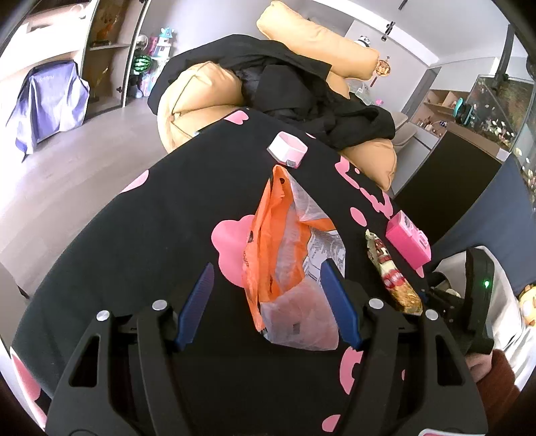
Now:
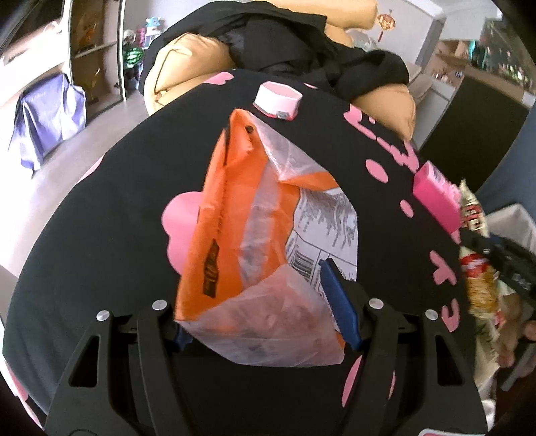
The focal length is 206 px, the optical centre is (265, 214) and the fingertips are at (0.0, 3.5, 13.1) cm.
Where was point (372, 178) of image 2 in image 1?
[354, 222]
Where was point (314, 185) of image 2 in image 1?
[321, 227]
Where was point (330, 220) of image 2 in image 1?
[328, 252]
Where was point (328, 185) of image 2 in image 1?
[329, 227]
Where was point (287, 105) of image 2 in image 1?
[296, 156]
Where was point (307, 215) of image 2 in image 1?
[315, 247]
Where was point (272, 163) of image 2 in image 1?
[296, 207]
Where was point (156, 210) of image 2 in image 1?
[204, 230]
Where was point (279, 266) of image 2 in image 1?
[302, 279]
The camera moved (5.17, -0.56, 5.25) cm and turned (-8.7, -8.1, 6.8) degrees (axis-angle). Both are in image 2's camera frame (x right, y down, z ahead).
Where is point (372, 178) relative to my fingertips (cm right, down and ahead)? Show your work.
Match in image 1: (354, 222)
Lens distortion: too large to triangulate
Estimated depth ≈ 24.6 cm
Right of the camera ≈ 14.1 cm
Down from the camera ≈ -4.8 cm
Offset = (right, down, depth) - fingertips = (14.1, -4.8, 24.6) - (0.0, 3.5, 13.1) = (14.1, -8.3, 11.5) cm
Between the fingers? no
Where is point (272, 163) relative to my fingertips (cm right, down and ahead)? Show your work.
Match in image 1: (296, 207)
Lens distortion: small
Corrected for the turn = (296, 207) rotated by (8.7, 8.1, -6.8) degrees = (324, 169)
Shift in x = 324 - 272 = 52 px
Pixels from centre = 324 - 265 = 59 px
Depth = (focal length * move right - pixels from centre * move ahead) / shift = (206 * 5.17 - 59 * 5.25) / 52 = (1065.02 - 309.75) / 52 = 755.27 / 52 = 14.5 cm
Right of the camera = (x - centre x) * depth / focal length = (272 - 265) * 14.5 / 206 = 0.5 cm
Down from the camera = (y - centre y) * depth / focal length = (163 - 214) * 14.5 / 206 = -3.6 cm
Offset = (right, down, depth) - fingertips = (0.5, -3.6, 14.5) - (0.0, 3.5, 13.1) = (0.5, -7.1, 1.4) cm
Between the fingers? no
